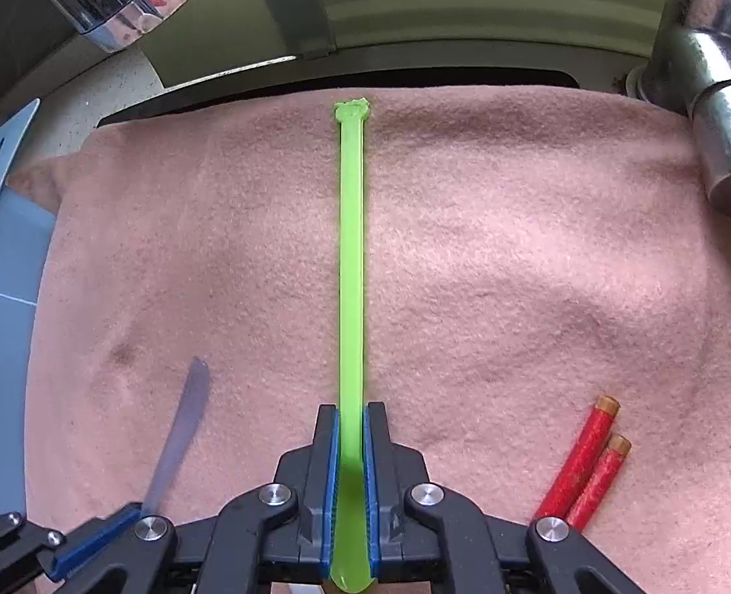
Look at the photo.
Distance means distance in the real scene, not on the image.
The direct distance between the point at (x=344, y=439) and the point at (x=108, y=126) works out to 10.0 inches.
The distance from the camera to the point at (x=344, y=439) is 4.6 inches.
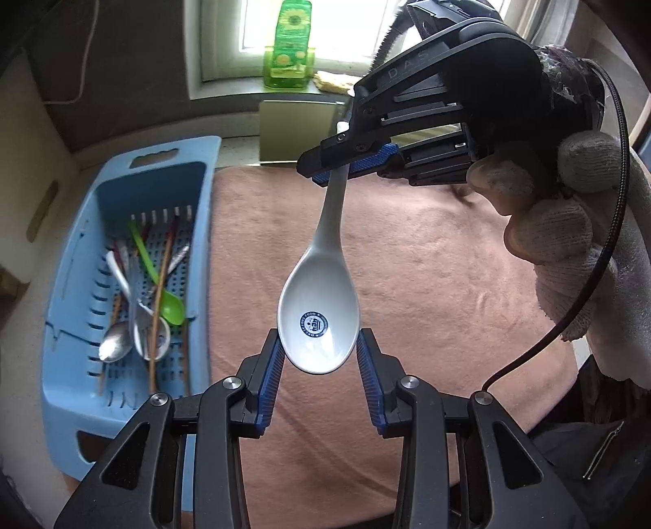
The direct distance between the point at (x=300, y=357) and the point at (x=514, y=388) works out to 10.9 inches.
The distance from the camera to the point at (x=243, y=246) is 10.1 inches.
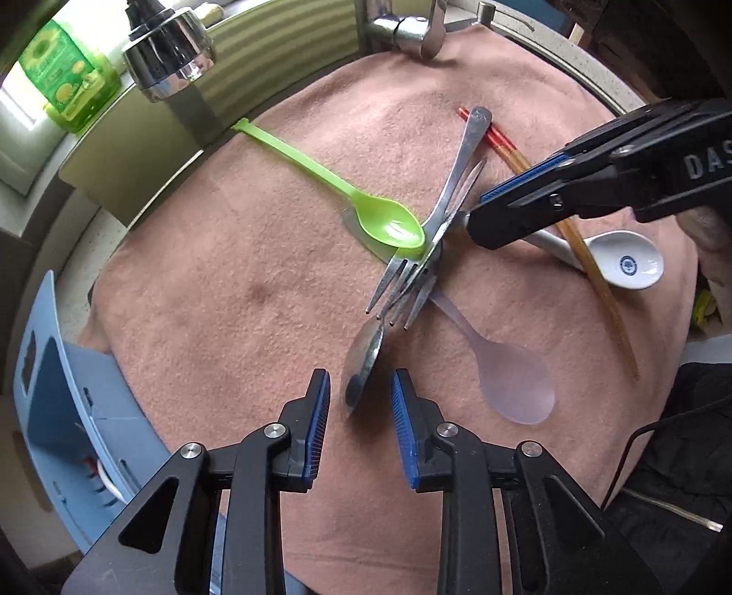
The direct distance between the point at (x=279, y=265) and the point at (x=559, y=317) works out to 6.4 inches.
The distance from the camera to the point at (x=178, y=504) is 1.7 inches.
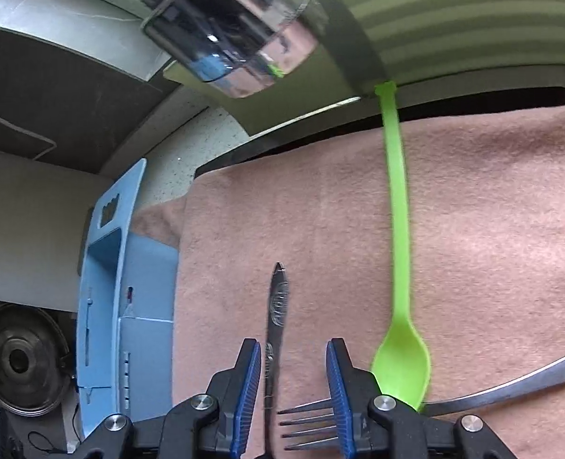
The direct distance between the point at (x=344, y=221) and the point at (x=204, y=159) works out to 8.6 inches.
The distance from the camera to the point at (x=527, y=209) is 3.5 inches.
